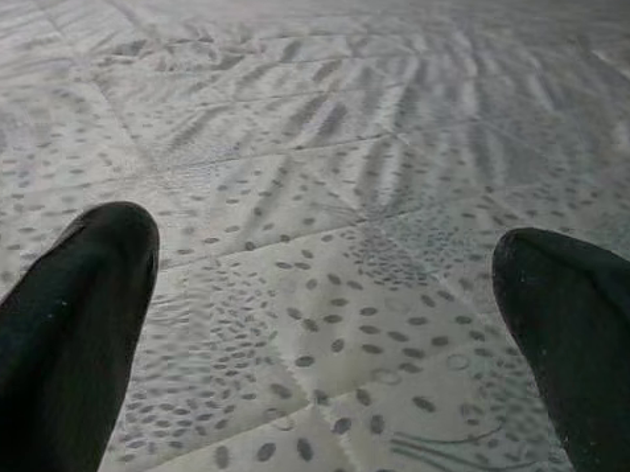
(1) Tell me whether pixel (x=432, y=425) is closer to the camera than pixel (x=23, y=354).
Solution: No.
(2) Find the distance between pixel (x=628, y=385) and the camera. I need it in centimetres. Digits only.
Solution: 6.7
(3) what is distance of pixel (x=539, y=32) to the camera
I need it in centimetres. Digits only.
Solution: 81.0
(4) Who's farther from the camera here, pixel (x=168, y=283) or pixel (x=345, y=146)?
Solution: pixel (x=345, y=146)
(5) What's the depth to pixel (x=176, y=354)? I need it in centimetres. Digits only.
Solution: 22.8
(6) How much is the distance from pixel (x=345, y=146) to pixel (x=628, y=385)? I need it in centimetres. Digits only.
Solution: 35.9
